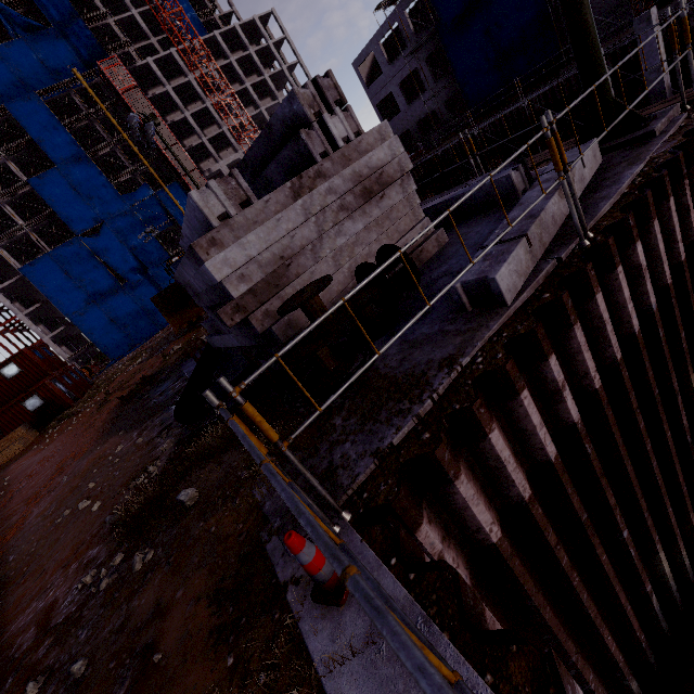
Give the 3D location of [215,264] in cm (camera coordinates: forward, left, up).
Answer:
(474, 180, 113)

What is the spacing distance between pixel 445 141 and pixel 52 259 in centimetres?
5084

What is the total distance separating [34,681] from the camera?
117 inches

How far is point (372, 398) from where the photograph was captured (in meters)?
3.69

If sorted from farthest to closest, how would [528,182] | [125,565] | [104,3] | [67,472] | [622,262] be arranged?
[104,3] → [67,472] → [528,182] → [622,262] → [125,565]

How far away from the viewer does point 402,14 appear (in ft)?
102

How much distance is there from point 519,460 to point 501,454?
1.75ft

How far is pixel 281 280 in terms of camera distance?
207 inches

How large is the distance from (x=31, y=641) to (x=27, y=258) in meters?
64.1

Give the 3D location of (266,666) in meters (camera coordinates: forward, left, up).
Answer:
(2.04, 0.48, -1.88)

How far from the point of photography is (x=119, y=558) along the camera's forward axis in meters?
3.92

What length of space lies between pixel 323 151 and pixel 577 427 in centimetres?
516

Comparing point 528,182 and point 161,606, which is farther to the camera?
point 528,182

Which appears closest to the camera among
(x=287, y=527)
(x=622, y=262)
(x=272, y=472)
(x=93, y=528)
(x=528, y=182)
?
(x=272, y=472)

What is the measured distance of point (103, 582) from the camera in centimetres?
368

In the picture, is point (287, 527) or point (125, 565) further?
point (125, 565)

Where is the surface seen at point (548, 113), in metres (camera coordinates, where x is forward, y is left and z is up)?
(3.43, -1.99, 2.31)

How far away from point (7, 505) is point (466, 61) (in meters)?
38.7

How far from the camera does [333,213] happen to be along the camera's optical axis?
5520mm

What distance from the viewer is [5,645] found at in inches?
151

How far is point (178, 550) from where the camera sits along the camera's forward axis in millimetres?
3363

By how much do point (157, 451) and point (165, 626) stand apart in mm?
4083
